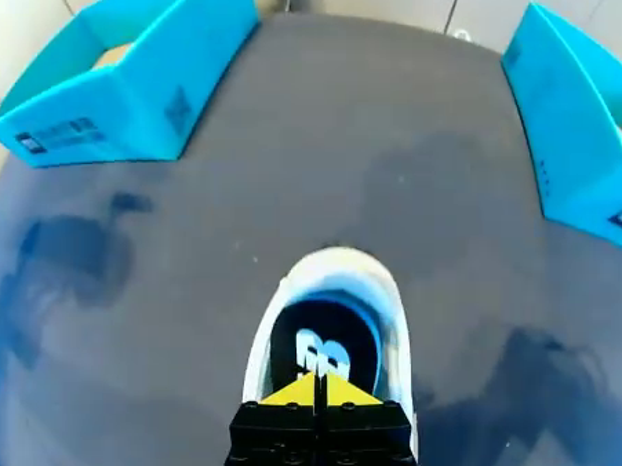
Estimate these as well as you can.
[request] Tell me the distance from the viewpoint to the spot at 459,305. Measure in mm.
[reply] Approx. 224 mm.
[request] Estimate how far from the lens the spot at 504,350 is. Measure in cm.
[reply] Approx. 20.6 cm.
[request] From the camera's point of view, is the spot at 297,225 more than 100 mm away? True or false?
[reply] True.
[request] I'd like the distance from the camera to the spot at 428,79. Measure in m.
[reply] Approx. 0.322 m.
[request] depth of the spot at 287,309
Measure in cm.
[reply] Approx. 13.4 cm.
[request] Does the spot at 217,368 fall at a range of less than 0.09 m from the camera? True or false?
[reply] False.
